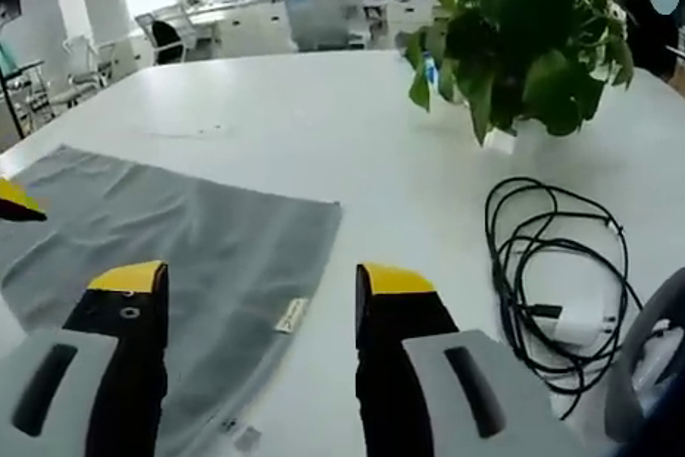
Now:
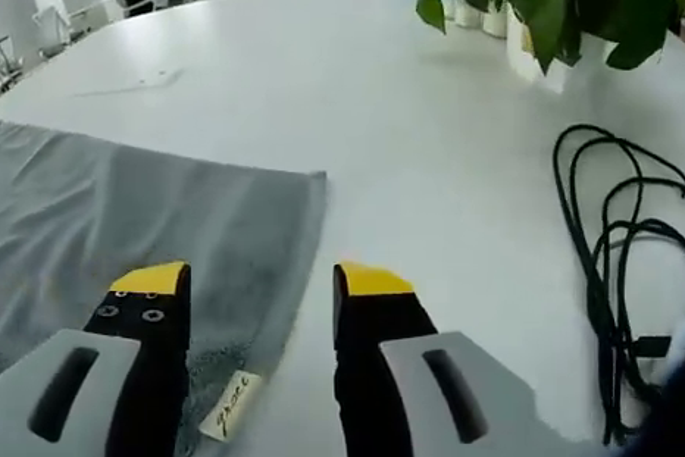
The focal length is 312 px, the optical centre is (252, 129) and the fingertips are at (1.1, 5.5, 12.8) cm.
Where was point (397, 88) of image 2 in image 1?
[390, 151]
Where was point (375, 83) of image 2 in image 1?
[375, 146]
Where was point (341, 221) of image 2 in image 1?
[347, 235]
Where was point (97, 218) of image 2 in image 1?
[194, 226]
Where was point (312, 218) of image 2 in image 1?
[329, 233]
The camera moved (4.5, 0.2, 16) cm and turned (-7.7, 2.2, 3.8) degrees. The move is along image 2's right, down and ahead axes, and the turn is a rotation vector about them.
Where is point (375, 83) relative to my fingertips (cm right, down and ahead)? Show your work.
Match in image 1: (375, 146)
Lens distortion: too large to triangulate
Depth ≈ 31.0 cm
Right of the camera ≈ 13.0 cm
Down from the camera ≈ -4.9 cm
Offset = (right, down, depth) - fingertips = (13.0, -4.9, 31.0) - (1.1, 5.5, 12.8) = (11.9, -10.4, 18.2) cm
Would the fingertips close on that exact spot? no
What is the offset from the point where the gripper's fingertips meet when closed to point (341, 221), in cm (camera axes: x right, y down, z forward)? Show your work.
Match in image 1: (347, 235)
Lens distortion: too large to triangulate
Depth ≈ 18.5 cm
Right of the camera ≈ 5.6 cm
Down from the camera ≈ 5.8 cm
Offset = (right, down, depth) - fingertips = (5.6, 5.8, 18.5) - (1.1, 5.5, 12.8) = (4.5, 0.3, 5.7) cm
Would the fingertips close on that exact spot? no
